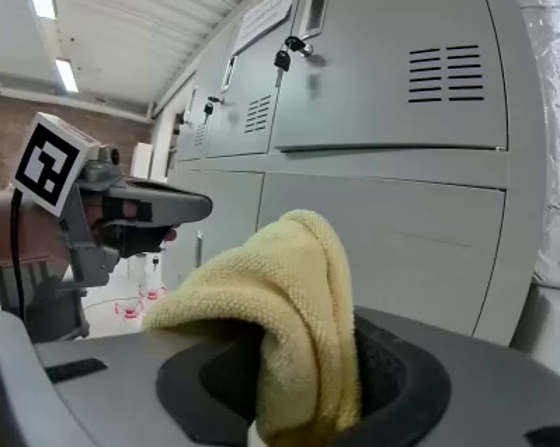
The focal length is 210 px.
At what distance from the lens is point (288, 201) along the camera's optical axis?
275 mm

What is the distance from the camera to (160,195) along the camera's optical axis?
0.623ft

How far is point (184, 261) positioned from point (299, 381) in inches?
22.34

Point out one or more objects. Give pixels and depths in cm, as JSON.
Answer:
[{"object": "doors", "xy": [389, 83], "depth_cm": 16.0}]

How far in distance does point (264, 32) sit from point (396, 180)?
41.4 cm

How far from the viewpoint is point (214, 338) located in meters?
0.078

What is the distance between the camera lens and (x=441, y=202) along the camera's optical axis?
0.141m

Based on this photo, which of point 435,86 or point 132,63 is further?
point 132,63

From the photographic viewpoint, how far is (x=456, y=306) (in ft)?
0.433

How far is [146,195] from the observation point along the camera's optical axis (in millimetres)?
182

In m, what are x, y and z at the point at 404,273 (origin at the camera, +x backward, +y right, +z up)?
(-0.166, 0.108, -0.047)

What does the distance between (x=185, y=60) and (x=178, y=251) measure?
2.922m

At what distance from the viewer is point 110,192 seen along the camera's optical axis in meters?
0.167

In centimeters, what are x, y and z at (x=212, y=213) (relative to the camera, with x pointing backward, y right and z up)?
(-44.7, -14.3, 1.9)

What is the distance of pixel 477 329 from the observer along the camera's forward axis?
118mm

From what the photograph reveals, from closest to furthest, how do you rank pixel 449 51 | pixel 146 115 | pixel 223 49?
pixel 449 51, pixel 223 49, pixel 146 115

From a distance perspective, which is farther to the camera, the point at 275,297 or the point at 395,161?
the point at 395,161

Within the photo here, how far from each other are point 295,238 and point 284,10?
0.458 metres
